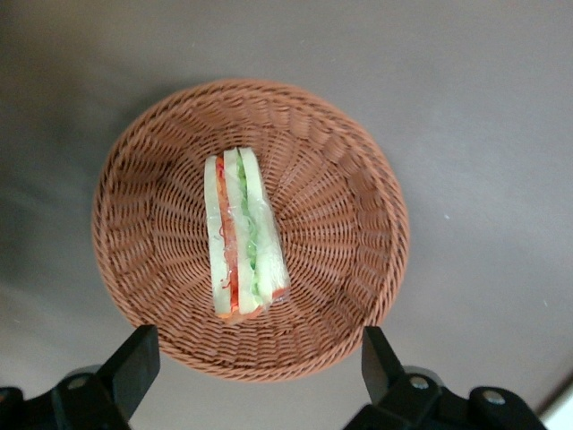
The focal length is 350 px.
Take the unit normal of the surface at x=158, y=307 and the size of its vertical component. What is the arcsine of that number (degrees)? about 42 degrees
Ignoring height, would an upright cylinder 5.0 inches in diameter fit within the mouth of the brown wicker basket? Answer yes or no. yes
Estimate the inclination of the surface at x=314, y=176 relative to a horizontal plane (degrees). about 6 degrees
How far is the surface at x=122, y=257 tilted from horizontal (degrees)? about 50 degrees
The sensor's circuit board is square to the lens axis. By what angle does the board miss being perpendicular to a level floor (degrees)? about 75 degrees
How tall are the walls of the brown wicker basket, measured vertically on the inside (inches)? about 1.7 inches
